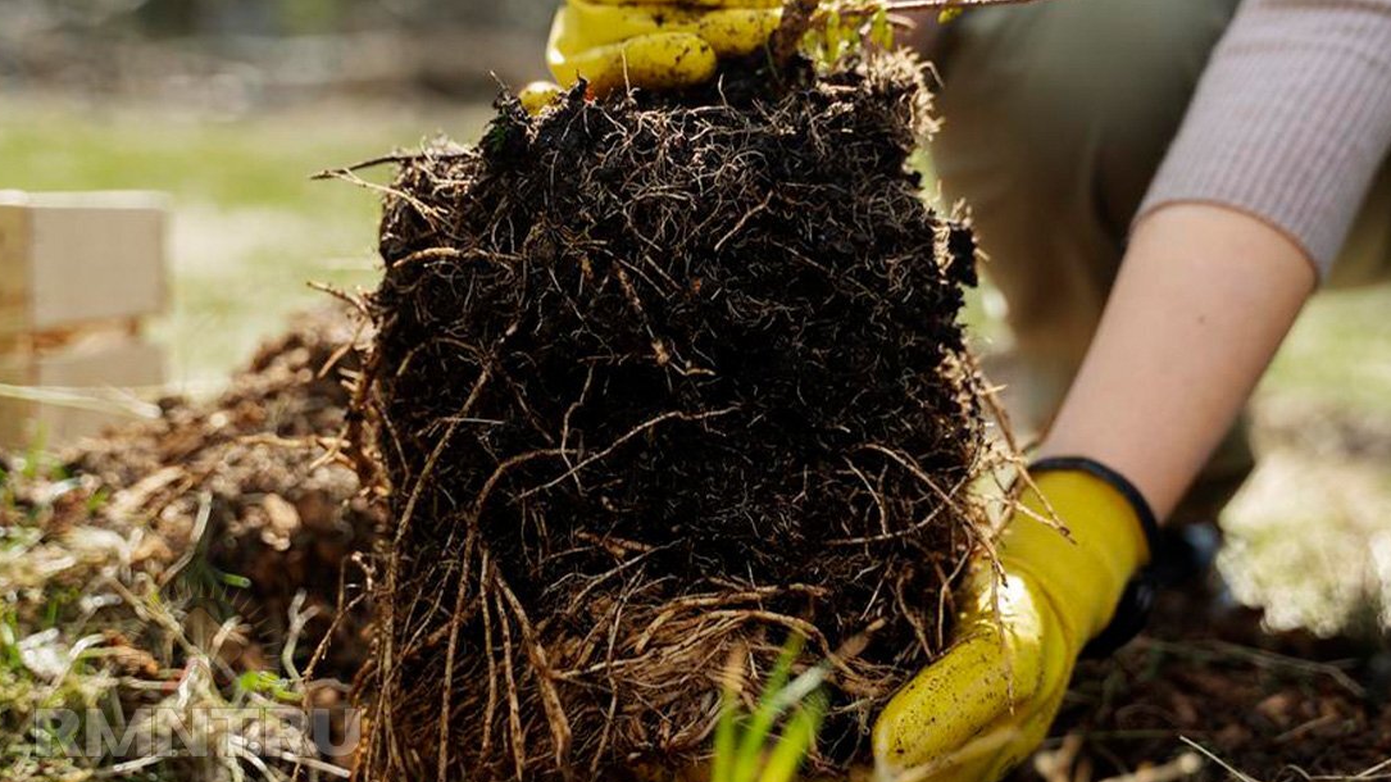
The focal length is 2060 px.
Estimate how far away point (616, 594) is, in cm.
73.3
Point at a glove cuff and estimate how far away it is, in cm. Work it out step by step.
Position in the image: (1137, 581)
Edge pixels: (1100, 463), (1133, 636)
Apparent size = √((1133 − 1100)² + (636 − 463)²) = 176 px
Actual size ≈ 7.2 cm
Depth = focal length × actual size / apparent size = 2060 × 7.2 / 176 = 84.3 cm
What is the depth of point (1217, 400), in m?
0.849
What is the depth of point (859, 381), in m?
0.756
